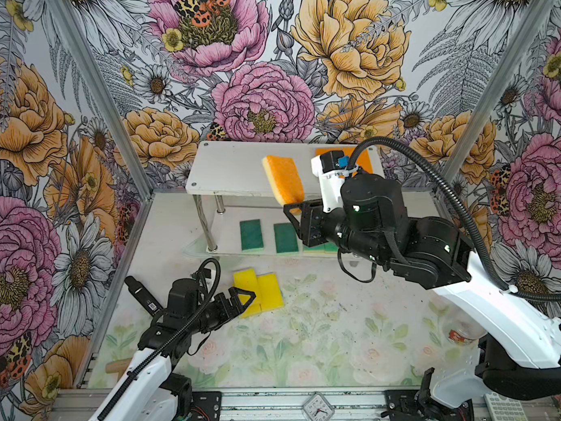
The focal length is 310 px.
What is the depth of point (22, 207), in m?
0.675
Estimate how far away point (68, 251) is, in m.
0.820
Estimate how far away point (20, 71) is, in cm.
67.2
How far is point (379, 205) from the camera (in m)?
0.367
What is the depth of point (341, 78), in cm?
94.7
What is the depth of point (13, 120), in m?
0.655
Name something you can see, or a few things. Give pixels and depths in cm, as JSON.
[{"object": "small white clock", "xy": [316, 409], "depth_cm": 73.6}]
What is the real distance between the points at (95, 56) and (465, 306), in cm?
108.9
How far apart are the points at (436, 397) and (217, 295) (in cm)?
51.0
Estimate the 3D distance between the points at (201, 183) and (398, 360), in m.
0.703
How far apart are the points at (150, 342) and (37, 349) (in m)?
0.353
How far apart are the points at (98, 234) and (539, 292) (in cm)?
126.5
